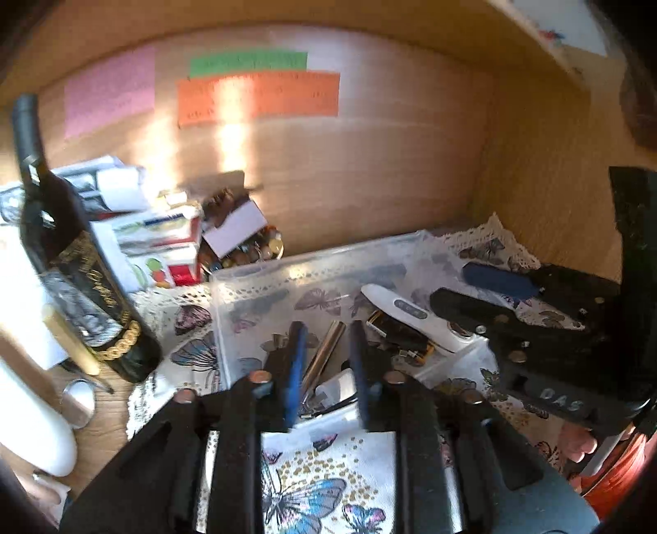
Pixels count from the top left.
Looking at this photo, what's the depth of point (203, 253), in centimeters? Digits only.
26.9
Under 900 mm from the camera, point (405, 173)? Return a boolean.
True
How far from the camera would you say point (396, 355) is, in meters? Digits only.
0.242
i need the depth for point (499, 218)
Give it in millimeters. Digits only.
403
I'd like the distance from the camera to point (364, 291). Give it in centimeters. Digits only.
29.7
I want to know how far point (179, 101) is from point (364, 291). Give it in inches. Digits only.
12.9
